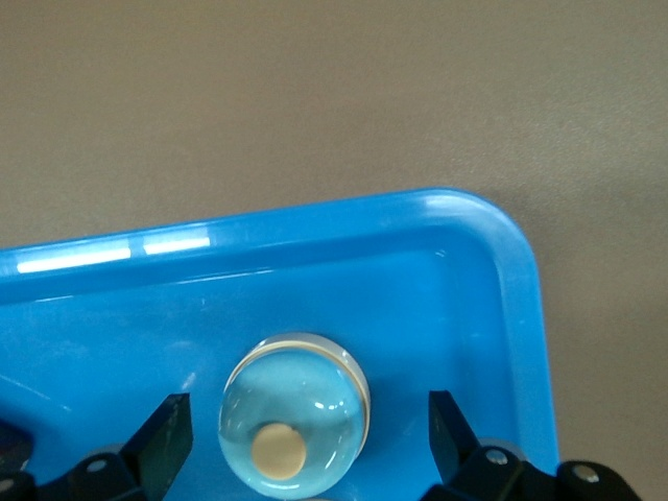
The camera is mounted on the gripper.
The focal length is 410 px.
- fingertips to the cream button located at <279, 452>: 2.8 cm
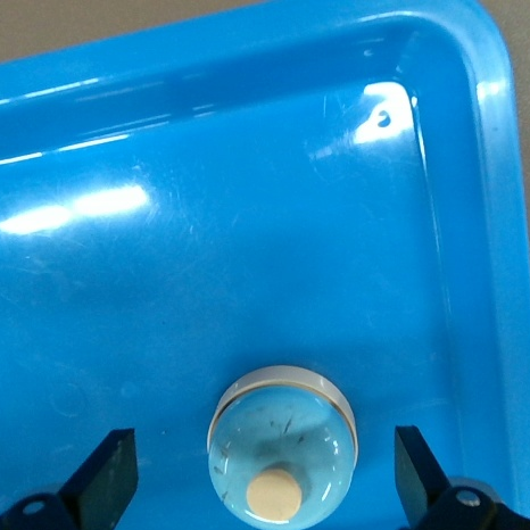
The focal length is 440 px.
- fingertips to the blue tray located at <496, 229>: 11.0 cm
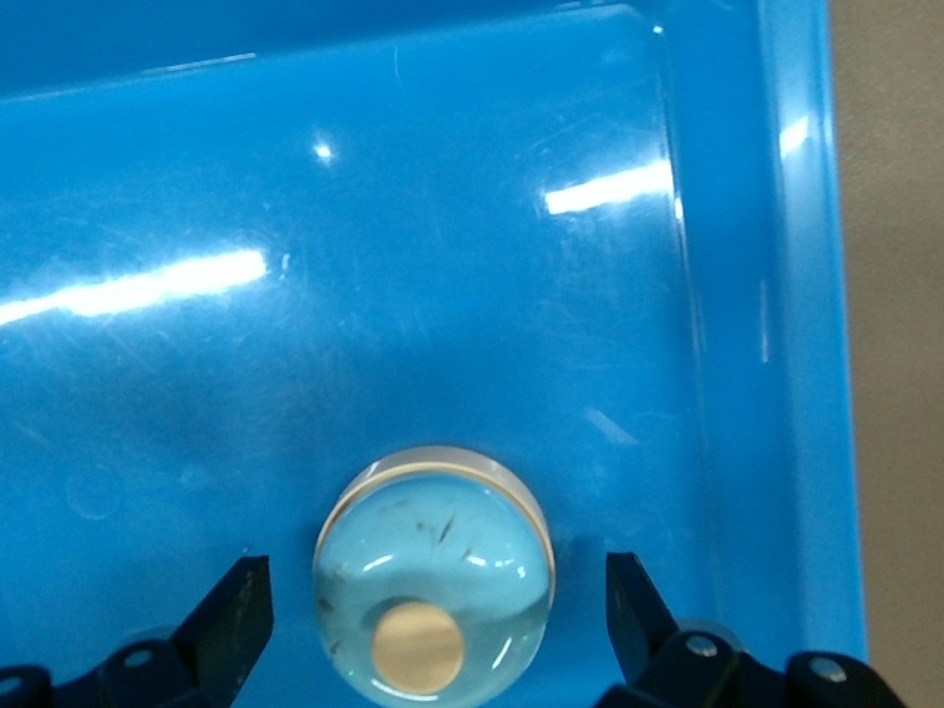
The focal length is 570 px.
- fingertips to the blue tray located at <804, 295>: 11.7 cm
